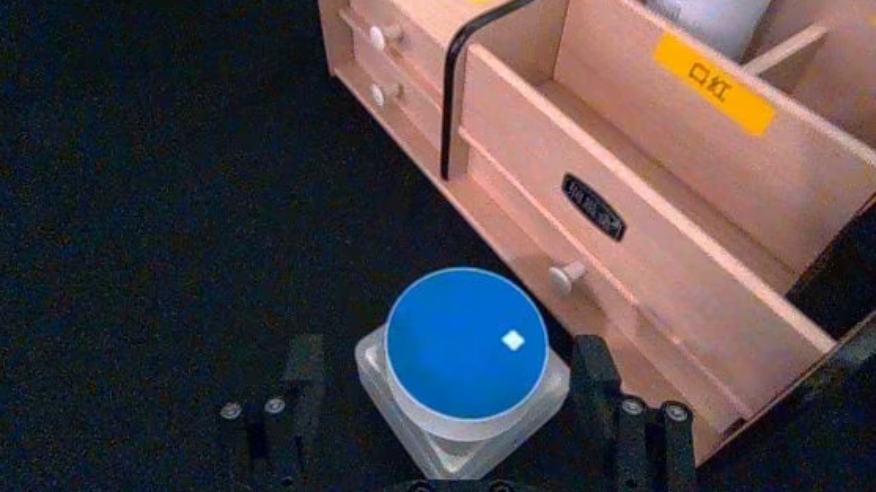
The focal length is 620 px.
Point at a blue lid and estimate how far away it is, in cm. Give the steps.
Position in the image: (466, 340)
Endpoints: (386, 344), (546, 344)
Size in the image = 546 - 386 = 160 px
True size ≈ 5.2 cm
Distance from the camera = focal length * true size / size in the image = 620 * 5.2 / 160 = 20.1 cm
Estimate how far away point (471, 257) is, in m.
0.288
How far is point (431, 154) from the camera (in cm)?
32.1
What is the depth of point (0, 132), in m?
0.333
